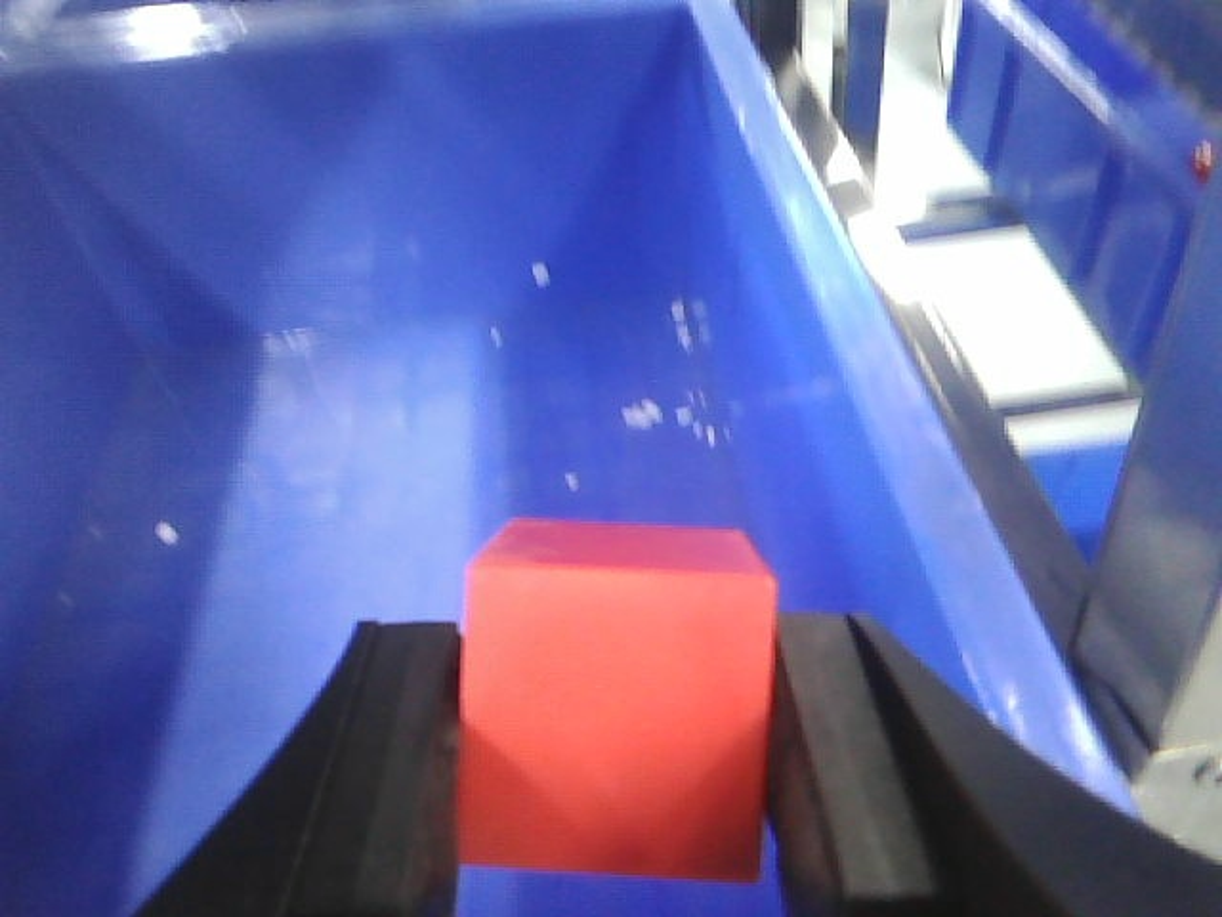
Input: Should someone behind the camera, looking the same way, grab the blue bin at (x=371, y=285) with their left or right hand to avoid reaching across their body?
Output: left
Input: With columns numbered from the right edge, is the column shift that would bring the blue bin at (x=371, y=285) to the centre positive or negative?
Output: negative
